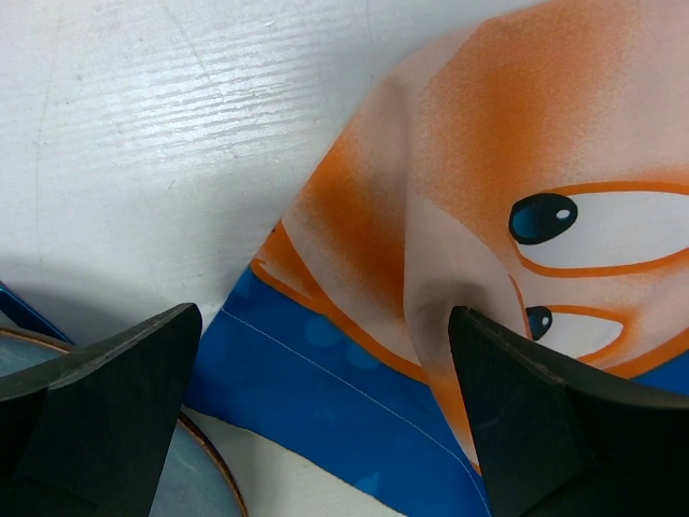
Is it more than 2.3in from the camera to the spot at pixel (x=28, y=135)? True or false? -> true
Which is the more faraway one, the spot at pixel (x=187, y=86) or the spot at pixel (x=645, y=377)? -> the spot at pixel (x=645, y=377)
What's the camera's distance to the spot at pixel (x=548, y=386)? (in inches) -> around 3.1in
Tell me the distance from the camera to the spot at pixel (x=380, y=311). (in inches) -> around 6.6in
